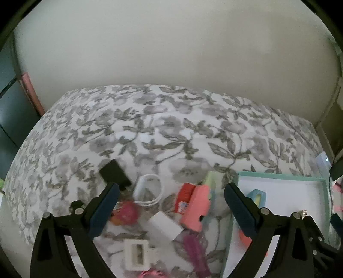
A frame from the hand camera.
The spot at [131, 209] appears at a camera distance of 168 mm.
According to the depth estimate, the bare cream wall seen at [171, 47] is 343 mm from the camera.
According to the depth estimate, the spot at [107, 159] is 257 mm from the camera.
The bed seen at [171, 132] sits 288 mm from the camera.
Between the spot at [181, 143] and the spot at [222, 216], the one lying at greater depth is the spot at [181, 143].
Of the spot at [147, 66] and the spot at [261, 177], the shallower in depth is the spot at [261, 177].
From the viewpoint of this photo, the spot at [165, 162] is 247 mm away.
